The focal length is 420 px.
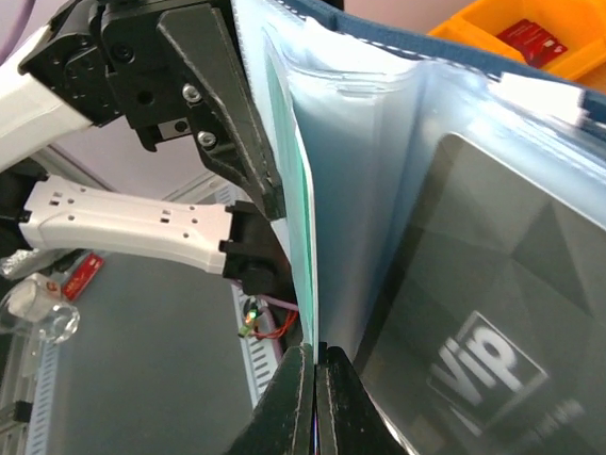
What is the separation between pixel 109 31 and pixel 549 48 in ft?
2.03

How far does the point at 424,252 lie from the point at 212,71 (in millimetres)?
88

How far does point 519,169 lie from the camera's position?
6.3 cm

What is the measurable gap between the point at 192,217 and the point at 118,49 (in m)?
0.29

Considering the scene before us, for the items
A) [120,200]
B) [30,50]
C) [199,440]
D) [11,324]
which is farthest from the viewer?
[11,324]

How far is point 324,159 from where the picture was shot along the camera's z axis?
8.6 cm

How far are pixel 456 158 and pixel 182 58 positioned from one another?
10.2 centimetres

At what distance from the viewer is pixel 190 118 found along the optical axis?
168 millimetres

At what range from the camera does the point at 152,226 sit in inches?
16.60

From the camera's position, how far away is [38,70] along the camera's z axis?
24.8cm

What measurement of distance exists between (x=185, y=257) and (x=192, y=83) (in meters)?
0.32

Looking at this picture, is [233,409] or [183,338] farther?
[183,338]

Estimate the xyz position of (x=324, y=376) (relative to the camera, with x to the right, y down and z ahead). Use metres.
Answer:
(0.004, 0.027, 0.076)

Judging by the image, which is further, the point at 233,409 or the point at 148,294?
the point at 148,294

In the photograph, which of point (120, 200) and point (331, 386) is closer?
point (331, 386)

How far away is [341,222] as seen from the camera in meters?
0.09

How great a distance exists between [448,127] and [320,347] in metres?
0.05

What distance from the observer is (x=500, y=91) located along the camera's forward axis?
0.06 meters

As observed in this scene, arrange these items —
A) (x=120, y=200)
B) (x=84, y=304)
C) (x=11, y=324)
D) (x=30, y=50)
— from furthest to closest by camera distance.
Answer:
(x=84, y=304) > (x=11, y=324) > (x=120, y=200) > (x=30, y=50)

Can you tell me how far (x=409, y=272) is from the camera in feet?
0.33

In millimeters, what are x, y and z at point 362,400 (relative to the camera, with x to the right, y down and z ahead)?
(9, 27, 66)

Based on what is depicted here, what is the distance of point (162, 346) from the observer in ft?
1.99

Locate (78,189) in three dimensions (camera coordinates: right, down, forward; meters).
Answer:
(-0.224, -0.038, 0.420)
